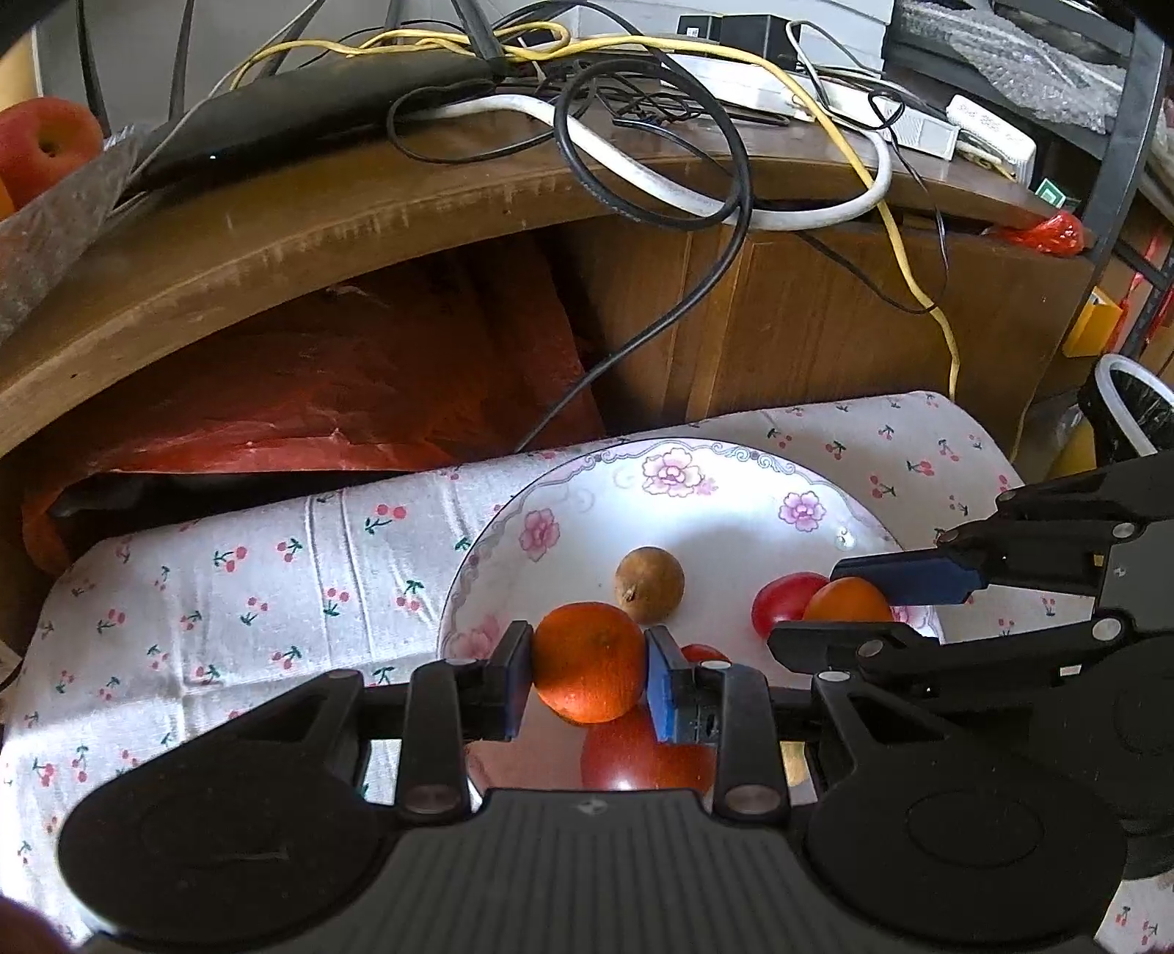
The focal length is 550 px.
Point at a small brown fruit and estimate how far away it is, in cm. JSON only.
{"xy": [650, 585], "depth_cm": 19.5}
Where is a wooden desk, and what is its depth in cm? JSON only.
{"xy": [366, 219], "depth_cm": 12.7}
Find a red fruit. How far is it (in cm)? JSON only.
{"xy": [638, 756], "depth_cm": 13.8}
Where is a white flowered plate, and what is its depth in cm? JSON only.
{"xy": [660, 478], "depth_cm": 22.8}
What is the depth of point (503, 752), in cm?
15.7
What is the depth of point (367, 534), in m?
0.218
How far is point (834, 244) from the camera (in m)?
0.211
